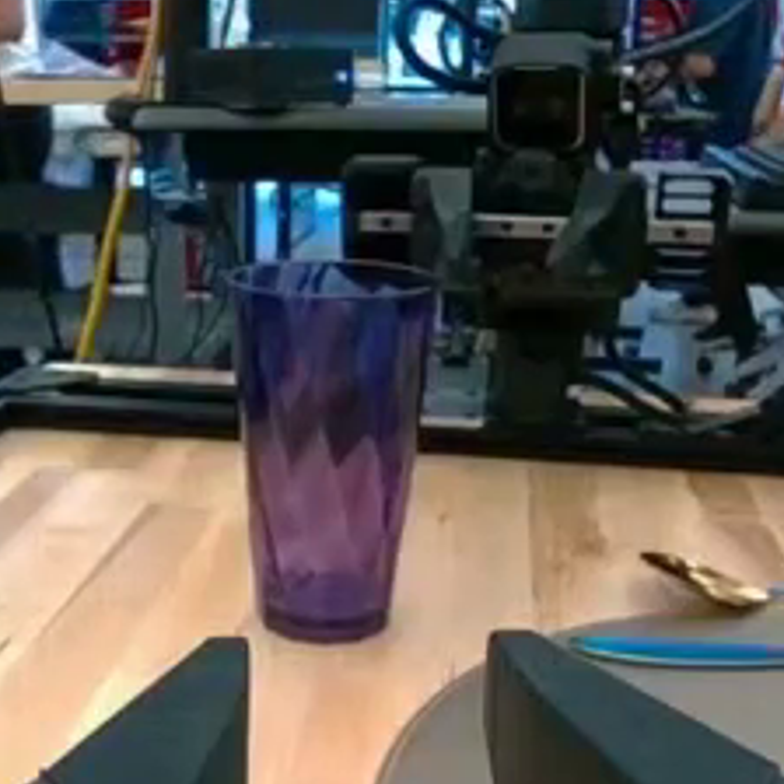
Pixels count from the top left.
camera range to the knife (mm): 497
camera range to the purple cup (mm): 448
length of the purple cup (mm): 170
width across the purple cup (mm): 74
